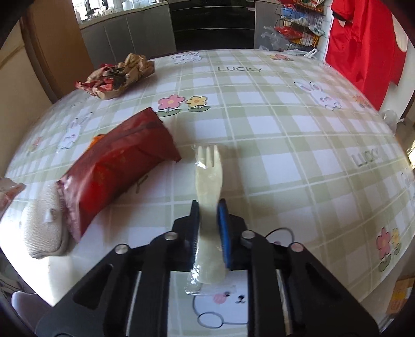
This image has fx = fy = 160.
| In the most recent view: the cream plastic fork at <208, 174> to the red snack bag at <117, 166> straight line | 80 mm. |
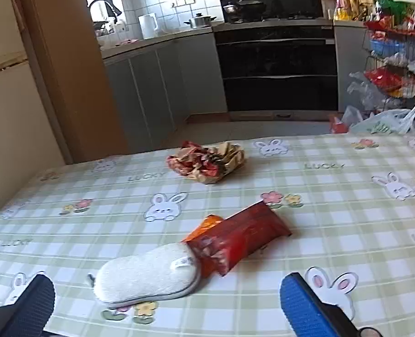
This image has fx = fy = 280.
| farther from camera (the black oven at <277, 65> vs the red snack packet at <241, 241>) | The black oven. |
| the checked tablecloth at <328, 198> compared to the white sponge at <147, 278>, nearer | The white sponge. |
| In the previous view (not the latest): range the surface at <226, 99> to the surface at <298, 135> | 112 mm. |
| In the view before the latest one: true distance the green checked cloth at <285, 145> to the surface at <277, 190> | 58 mm. |
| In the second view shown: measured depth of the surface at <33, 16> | 750 mm. |
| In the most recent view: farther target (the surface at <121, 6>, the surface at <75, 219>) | The surface at <121, 6>. |
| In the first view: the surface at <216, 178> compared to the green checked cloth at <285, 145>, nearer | The surface at <216, 178>. |
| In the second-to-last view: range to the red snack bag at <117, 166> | 124 mm. |
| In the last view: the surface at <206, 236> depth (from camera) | 404 mm. |
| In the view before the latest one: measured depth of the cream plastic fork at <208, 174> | 132 mm. |
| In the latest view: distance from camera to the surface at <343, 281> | 325 mm. |
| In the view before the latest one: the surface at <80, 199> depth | 105 mm. |
